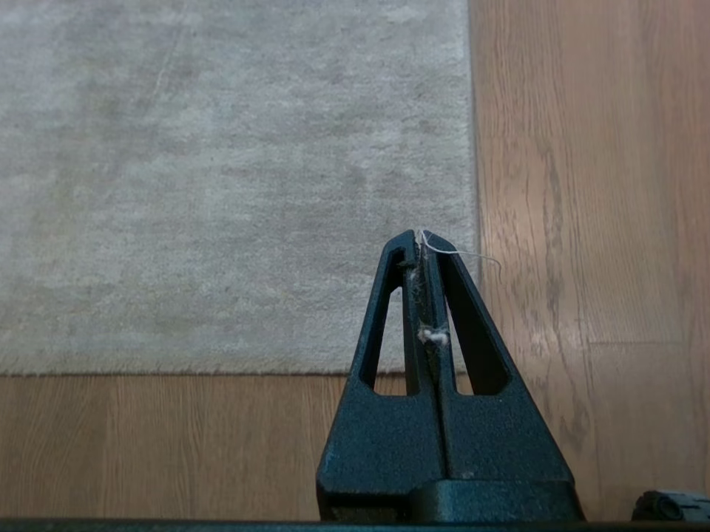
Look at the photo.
Tell me if pixel 520,112 is beyond 20 inches from the camera. Yes.
Tell me if pixel 538,74 is beyond 56 inches from the camera. No.
Tell me if pixel 605,106 is beyond 14 inches from the camera. Yes.
Tell me if pixel 77,364 is beyond 15 inches from the camera. Yes.
Tell me if pixel 97,482 is beyond 10 inches from the camera. Yes.
Tell me if pixel 258,265 is beyond 40 inches from the camera. No.
